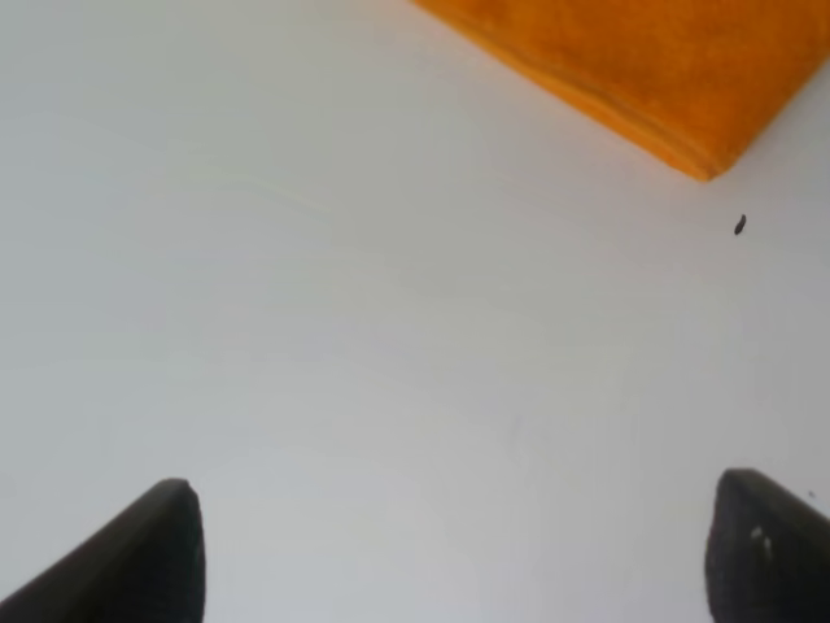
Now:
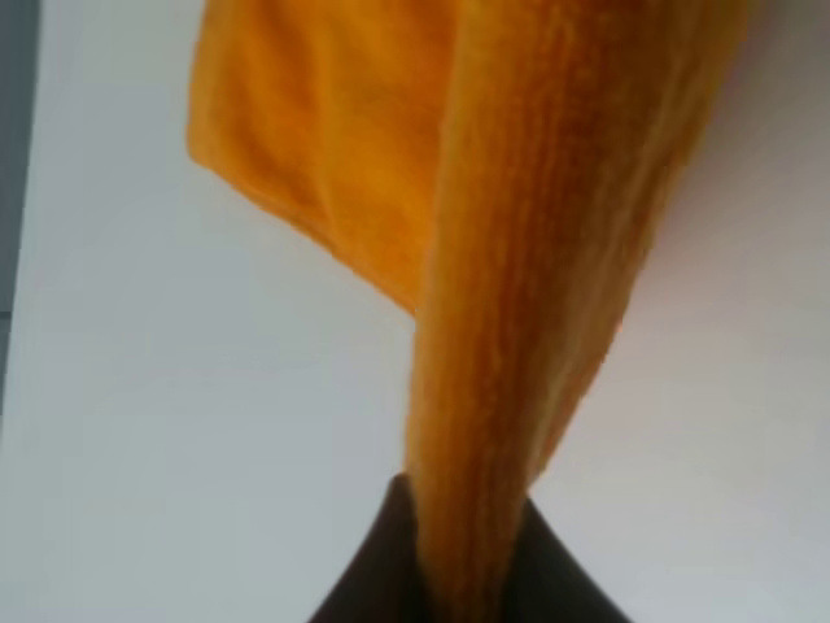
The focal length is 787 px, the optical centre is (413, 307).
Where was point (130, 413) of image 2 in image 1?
out of view
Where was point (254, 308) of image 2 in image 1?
[26, 17]
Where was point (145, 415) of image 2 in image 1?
out of view
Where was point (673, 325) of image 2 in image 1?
[437, 87]
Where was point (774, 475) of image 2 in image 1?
[488, 218]
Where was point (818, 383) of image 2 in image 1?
[534, 146]
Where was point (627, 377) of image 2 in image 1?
[391, 128]
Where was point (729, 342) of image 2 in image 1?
[477, 106]
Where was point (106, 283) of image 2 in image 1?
out of view
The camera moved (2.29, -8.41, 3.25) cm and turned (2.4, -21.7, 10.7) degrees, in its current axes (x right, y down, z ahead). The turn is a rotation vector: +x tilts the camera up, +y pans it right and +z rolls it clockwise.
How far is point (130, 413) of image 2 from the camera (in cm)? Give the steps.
In image 1: out of view, so can't triangulate
Depth: about 38.9 cm
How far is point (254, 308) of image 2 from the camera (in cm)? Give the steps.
In image 1: (26, 17)
Lens distortion: small
Without the rotation = (26, 17) rotated by (-2.4, 21.7, -10.7) degrees = (315, 125)
Disparity in y = 125 - 308 = -183 px
Pixels from centre = 125 - 307 = -182 px
Depth = (focal length * move down - pixels from centre * move ahead) / disparity = (787 * (-8.41) - (-182) * 3.25) / (-183) = (-6618.67 - (-591.5)) / (-183) = -6027.17 / (-183) = 32.9 cm
